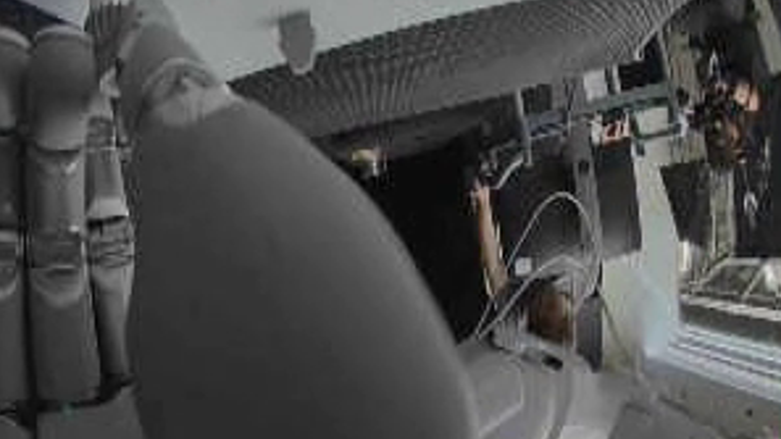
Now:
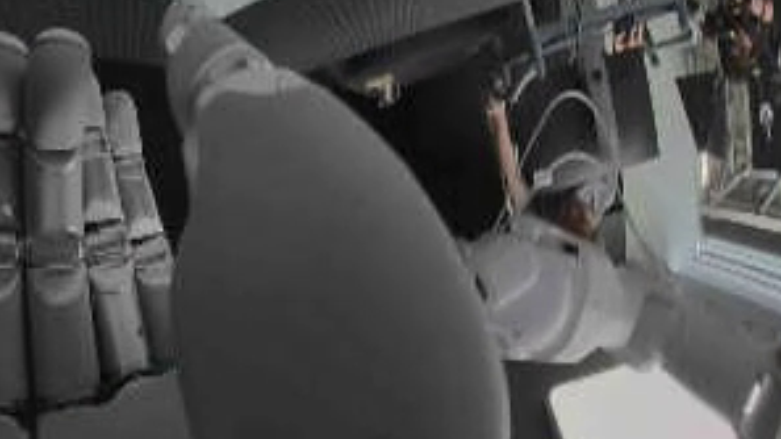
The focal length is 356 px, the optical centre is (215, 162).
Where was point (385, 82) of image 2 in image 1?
[371, 156]
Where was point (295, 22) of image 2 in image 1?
[284, 98]
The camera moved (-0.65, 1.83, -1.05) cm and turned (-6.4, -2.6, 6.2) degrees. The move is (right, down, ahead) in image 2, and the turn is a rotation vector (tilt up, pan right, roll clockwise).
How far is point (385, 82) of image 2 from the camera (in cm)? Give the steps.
Same point in image 1: (371, 156)
Lens distortion: too large to triangulate
Depth ≈ 155.6 cm
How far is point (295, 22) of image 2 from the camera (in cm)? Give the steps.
Same point in image 1: (284, 98)
Lens distortion: too large to triangulate
Depth ≈ 36.6 cm
